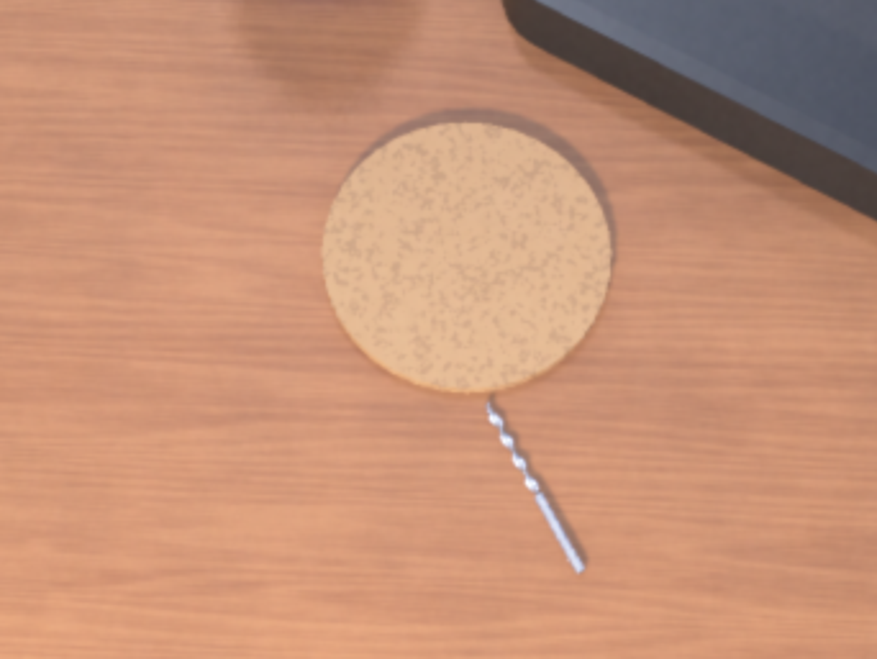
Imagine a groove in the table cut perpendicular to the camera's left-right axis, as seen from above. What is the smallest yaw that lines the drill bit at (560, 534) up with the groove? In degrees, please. 30
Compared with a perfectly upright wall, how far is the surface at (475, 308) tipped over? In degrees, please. 90
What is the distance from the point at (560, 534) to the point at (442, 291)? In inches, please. 3.3
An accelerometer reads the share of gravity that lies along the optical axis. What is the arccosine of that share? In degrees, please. 21
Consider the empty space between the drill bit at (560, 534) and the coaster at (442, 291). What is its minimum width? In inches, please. 0.2
